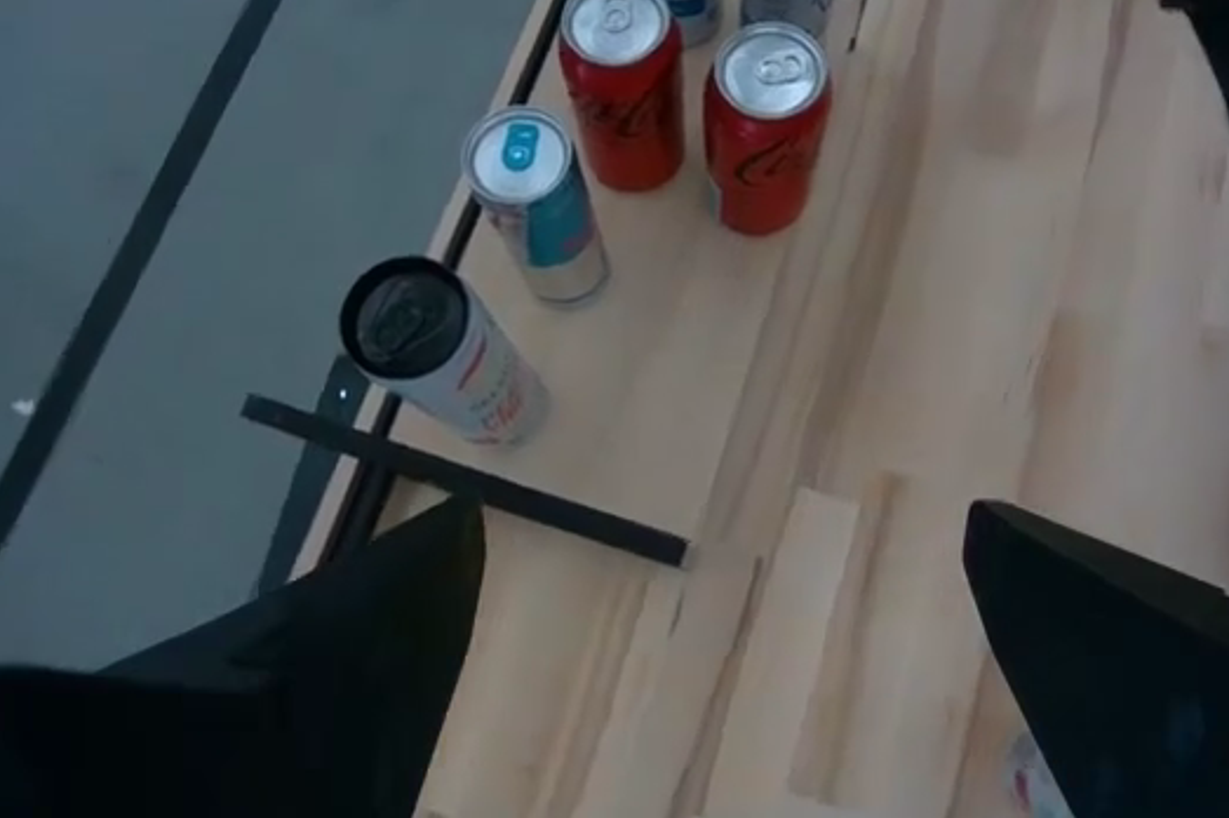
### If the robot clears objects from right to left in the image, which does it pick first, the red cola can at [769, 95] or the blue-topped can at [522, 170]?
the red cola can

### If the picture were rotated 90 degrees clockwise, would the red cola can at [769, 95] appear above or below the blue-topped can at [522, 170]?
below

